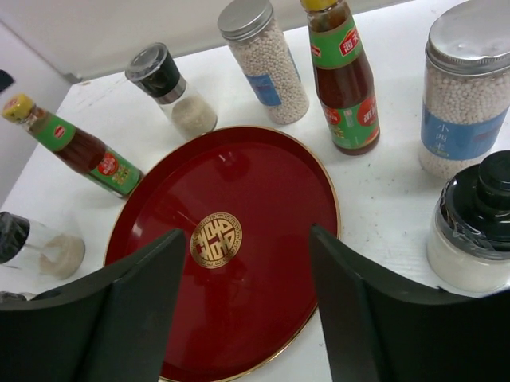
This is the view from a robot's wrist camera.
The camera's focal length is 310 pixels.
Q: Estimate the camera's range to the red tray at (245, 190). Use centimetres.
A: ~39.2 centimetres
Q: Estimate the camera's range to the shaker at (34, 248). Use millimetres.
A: ~396 millimetres
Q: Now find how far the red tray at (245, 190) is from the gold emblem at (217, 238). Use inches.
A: ~2.7 inches
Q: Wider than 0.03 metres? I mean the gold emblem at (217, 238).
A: yes
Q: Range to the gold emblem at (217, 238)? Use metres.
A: ~0.376 metres
